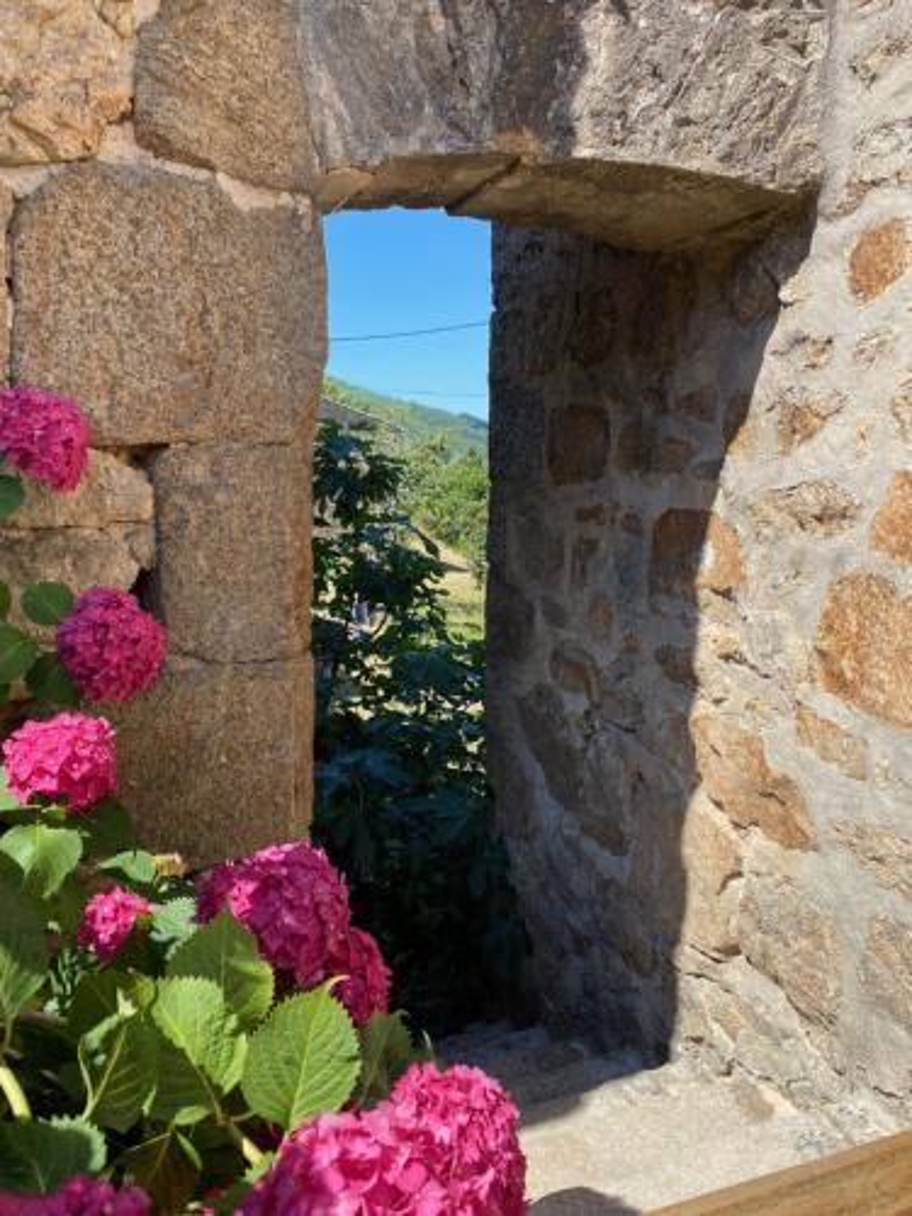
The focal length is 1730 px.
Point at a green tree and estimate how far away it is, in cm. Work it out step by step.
Position in the image: (407, 747)
Edges: (334, 426), (456, 1025)
Apparent size = √((456 − 334)² + (1025 − 426)²) = 611 px
Actual size ≈ 164.2 cm
Distance = focal length × actual size / apparent size = 1730 × 164.2 / 611 = 464.9 cm
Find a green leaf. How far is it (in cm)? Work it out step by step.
Position in the image: (302, 1061)
Edges: (271, 1122), (331, 998)
Apparent size = √((331 − 271)² + (1122 − 998)²) = 138 px
Actual size ≈ 14.5 cm
Distance = focal length × actual size / apparent size = 1730 × 14.5 / 138 = 181.8 cm
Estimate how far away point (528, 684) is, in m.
4.272
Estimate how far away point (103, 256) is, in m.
2.477
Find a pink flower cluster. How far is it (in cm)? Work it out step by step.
Position in the image: (300, 922)
Edges: (229, 862), (387, 1000)
Apparent size = √((387 − 229)² + (1000 − 862)²) = 210 px
Actual size ≈ 25.0 cm
Distance = focal length × actual size / apparent size = 1730 × 25.0 / 210 = 206.0 cm
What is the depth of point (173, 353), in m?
2.536
